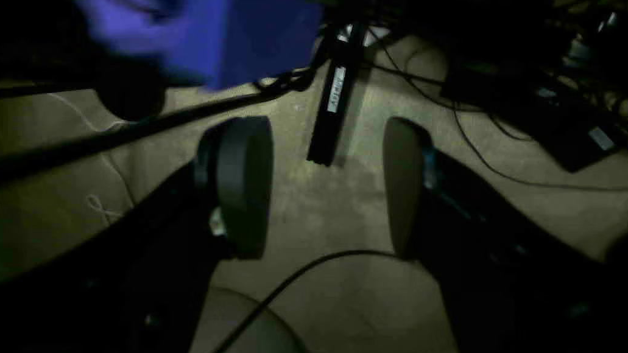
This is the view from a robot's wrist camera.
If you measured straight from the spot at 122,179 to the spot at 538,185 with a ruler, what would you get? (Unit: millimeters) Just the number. 477
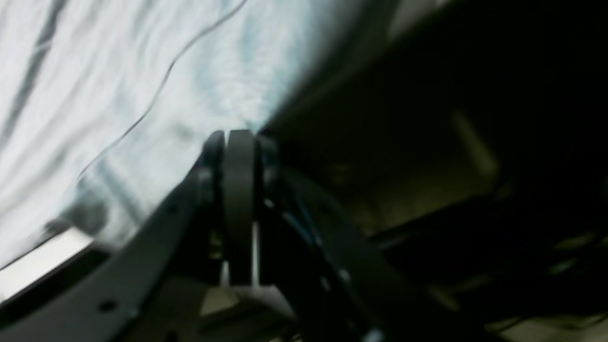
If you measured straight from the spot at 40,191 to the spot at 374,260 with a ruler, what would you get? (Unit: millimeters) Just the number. 275
